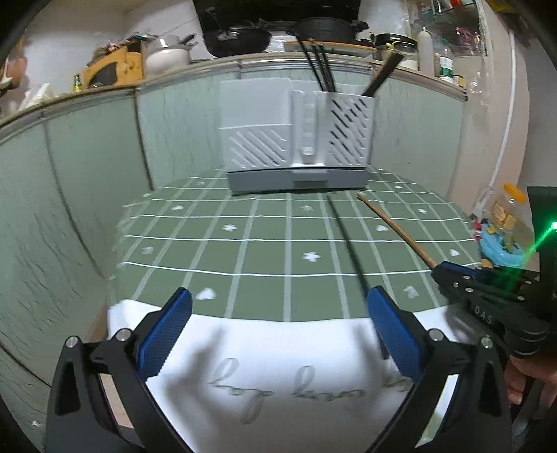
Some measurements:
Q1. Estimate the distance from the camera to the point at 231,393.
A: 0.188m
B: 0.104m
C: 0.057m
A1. B

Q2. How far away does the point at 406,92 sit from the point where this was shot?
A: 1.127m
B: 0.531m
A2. B

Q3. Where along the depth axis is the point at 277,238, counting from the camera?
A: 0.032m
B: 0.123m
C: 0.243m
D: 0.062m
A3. C

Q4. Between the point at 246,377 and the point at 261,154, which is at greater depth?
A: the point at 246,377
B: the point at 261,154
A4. B

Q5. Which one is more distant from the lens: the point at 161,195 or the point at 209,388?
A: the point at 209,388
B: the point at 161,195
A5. B

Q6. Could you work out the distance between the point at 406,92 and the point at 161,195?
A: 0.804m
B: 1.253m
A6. A

